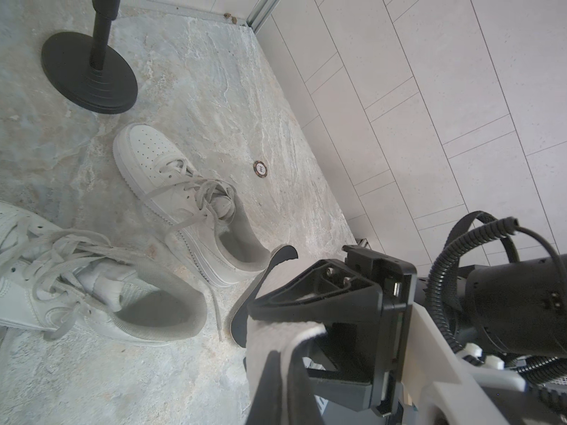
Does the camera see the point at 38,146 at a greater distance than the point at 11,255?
yes
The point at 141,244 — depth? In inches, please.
13.7 inches
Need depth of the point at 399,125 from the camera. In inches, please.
25.8 inches
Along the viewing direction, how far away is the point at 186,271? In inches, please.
15.0 inches
